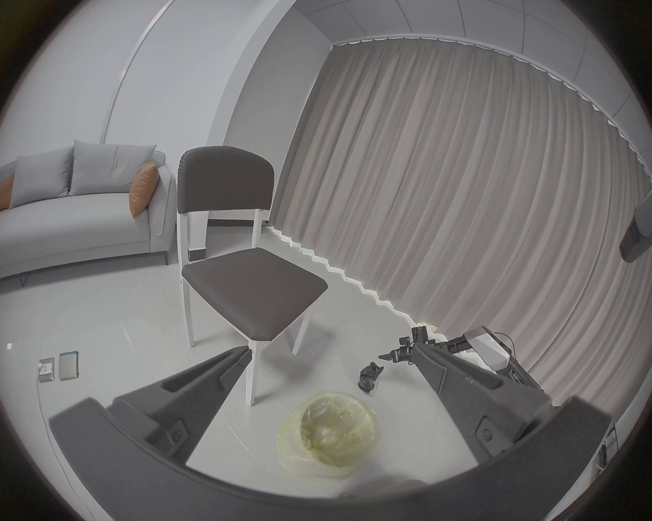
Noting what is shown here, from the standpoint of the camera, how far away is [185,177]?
35.8cm

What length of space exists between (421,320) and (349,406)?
48.02 inches

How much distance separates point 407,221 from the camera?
144.7 centimetres

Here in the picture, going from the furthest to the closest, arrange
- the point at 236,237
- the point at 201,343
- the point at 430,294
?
the point at 236,237
the point at 430,294
the point at 201,343

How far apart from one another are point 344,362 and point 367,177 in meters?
1.528

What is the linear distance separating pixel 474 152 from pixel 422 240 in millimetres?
867

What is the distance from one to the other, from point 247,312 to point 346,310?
1.021 metres

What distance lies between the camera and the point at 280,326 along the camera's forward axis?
1.306 feet

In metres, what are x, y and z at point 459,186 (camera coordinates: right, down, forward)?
(1.050, -0.593, 1.111)

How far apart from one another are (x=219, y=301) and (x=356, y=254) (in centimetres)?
143.3

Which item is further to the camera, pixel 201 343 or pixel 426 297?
pixel 426 297

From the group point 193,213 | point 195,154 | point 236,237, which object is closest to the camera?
point 195,154

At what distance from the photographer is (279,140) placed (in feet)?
6.182

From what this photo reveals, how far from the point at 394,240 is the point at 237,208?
4.341 feet

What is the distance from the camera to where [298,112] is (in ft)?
6.034

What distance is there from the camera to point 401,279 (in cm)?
150.4

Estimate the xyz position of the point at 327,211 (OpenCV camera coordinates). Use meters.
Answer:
(0.011, -0.565, 1.910)

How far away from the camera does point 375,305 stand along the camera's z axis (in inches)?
60.49

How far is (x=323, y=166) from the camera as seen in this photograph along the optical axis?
5.971 ft

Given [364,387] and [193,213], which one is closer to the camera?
[364,387]

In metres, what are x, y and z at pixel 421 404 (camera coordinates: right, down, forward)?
(0.507, 0.759, 0.708)

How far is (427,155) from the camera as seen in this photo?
4.021 feet

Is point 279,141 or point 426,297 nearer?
point 426,297
